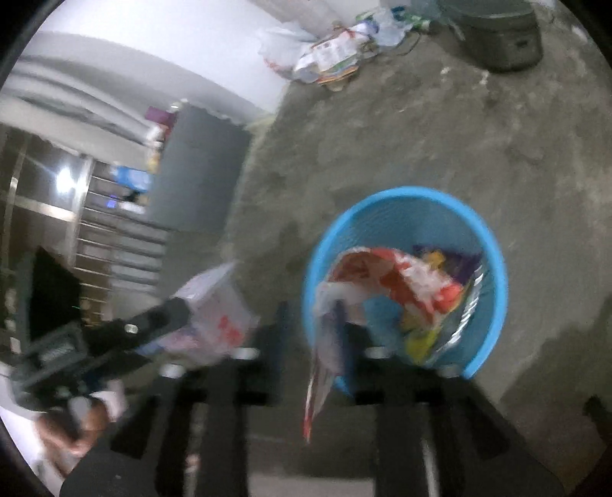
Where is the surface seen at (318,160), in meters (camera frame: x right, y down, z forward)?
(0.023, -0.293, 0.700)

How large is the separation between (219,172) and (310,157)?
471 mm

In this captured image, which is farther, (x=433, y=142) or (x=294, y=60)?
(x=294, y=60)

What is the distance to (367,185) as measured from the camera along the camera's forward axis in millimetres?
554

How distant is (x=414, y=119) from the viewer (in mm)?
488

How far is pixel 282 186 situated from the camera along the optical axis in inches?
31.46

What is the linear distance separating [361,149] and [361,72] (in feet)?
1.26

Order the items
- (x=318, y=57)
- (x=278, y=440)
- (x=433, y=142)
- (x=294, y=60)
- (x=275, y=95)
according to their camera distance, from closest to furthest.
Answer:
(x=433, y=142), (x=278, y=440), (x=318, y=57), (x=294, y=60), (x=275, y=95)

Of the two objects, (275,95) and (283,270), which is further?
(275,95)

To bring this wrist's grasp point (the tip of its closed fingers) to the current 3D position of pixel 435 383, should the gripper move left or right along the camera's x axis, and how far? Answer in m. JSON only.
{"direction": "right", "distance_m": 0.042}

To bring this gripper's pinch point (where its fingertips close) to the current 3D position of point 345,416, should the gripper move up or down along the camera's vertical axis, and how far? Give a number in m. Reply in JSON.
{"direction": "down", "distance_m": 0.344}

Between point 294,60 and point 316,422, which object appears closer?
point 316,422

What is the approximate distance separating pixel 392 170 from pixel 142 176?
907mm

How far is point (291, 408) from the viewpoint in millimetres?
544

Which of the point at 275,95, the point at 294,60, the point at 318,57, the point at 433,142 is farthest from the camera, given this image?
the point at 275,95

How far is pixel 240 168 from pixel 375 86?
70.4 cm

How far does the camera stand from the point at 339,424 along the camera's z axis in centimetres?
44.6

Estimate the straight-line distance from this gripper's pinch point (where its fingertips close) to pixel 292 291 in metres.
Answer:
0.53

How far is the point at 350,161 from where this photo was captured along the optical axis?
1.997ft

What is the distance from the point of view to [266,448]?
565mm

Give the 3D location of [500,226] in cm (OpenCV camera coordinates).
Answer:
(34.7, -5.0, 32.5)

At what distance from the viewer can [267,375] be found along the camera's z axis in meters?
0.07

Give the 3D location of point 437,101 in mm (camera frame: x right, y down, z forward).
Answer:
(326, -394, 447)

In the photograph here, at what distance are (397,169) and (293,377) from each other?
0.59 meters

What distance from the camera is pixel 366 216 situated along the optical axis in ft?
1.12

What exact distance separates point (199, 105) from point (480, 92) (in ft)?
4.02

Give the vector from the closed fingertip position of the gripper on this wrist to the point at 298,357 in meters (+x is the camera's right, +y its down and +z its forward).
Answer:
(-0.035, 0.239, 0.446)
